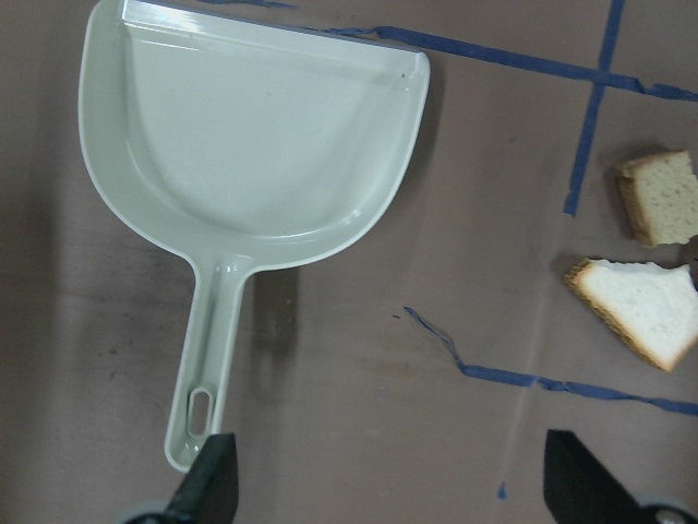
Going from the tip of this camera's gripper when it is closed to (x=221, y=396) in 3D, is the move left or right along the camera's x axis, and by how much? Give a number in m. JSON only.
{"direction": "left", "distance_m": 0.092}

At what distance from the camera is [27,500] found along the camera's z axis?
1.336 feet

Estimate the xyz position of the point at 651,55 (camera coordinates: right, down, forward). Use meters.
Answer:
(0.226, -0.155, 0.379)

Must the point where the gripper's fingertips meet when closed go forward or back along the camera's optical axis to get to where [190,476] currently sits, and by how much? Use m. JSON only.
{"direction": "back", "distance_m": 0.039}

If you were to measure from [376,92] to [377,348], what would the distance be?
195 mm

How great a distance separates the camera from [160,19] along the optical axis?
36.5cm

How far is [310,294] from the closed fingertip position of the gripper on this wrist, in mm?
240

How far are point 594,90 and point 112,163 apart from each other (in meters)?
0.360

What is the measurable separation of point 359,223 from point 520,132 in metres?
0.146

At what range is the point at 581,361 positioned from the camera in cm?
40.6

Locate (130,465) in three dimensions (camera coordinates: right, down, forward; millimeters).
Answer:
(-177, 163, 406)

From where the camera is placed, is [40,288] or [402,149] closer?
[402,149]

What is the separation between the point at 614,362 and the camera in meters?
0.407

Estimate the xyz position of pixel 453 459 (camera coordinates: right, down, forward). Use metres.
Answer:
(0.083, 0.160, 0.412)

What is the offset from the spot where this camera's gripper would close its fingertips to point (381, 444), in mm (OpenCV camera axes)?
(12, 90, 249)

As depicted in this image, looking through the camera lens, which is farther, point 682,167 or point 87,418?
point 87,418

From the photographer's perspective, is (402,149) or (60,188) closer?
(402,149)

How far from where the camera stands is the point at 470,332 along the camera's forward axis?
40.0cm

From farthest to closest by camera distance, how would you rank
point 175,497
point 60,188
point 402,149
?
point 60,188 > point 402,149 > point 175,497

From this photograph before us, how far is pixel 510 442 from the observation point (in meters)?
0.412

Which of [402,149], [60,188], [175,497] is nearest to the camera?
[175,497]

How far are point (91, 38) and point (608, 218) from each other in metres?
0.395

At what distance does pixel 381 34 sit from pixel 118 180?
217 millimetres

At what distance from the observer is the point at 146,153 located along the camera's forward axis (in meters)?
0.376

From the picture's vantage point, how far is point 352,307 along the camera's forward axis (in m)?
0.396

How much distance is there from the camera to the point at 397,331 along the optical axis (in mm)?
399

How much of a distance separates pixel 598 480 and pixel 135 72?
382 mm
